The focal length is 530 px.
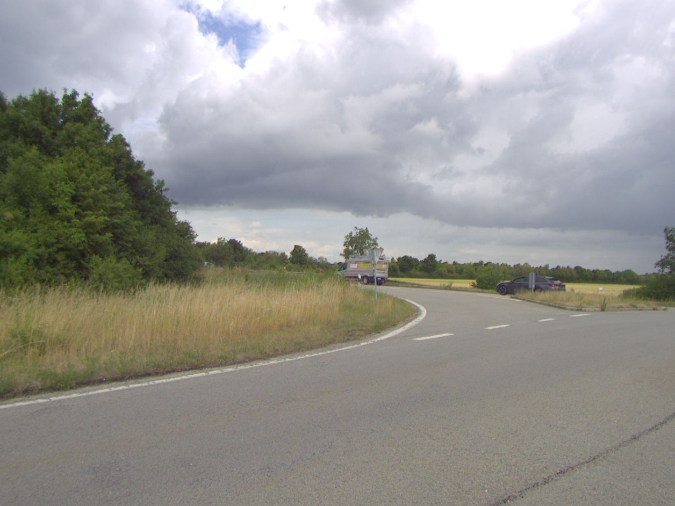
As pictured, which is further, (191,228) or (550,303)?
(191,228)

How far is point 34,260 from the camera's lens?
1860 centimetres

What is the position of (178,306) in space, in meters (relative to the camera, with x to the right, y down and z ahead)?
(-3.94, 1.29, 12.69)

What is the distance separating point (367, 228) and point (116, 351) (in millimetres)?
58233

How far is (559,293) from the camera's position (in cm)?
2377

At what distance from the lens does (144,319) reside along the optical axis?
11495mm

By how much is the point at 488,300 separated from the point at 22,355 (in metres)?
18.8

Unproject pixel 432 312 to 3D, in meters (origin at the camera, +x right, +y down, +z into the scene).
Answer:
(2.94, 1.81, 17.08)

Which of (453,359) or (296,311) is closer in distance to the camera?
(453,359)

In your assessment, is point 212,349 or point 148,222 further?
point 148,222

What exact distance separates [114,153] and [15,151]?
455 cm

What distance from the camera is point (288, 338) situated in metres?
10.9

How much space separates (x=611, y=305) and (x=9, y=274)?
865 inches

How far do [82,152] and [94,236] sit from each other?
14.3 ft

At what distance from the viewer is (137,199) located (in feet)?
96.1

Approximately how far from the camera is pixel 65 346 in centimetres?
875

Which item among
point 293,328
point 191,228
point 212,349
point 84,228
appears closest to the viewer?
point 212,349

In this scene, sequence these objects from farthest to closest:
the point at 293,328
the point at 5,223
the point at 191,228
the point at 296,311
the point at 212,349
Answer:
1. the point at 191,228
2. the point at 5,223
3. the point at 296,311
4. the point at 293,328
5. the point at 212,349

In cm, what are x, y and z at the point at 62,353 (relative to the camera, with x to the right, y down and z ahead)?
(-457, 160, 831)

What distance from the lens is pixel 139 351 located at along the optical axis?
28.4 ft

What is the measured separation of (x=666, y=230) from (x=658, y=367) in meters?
40.4

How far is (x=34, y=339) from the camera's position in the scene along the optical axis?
27.8 ft

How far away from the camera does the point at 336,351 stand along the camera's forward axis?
926cm
